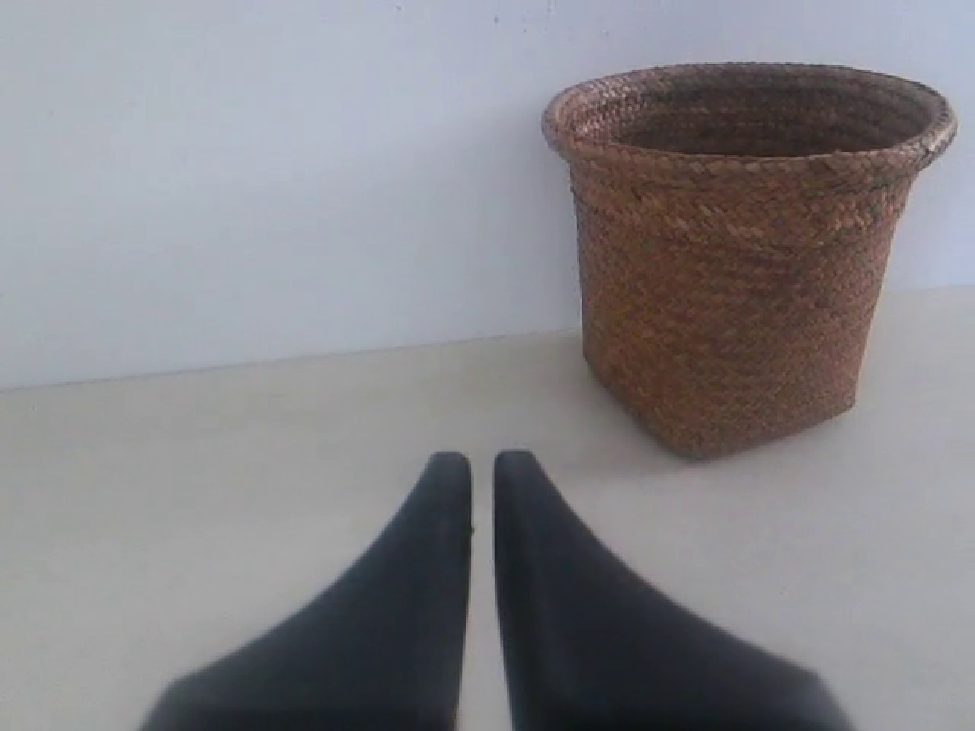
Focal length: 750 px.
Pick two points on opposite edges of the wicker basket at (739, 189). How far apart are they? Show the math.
True size ≈ 29.2 cm
Edge pixels: (739, 65), (804, 426)
Size in the image = √((804 − 739)² + (426 − 65)²) = 367 px
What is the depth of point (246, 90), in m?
0.570
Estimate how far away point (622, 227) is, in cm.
48.2
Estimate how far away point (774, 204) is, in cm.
42.1
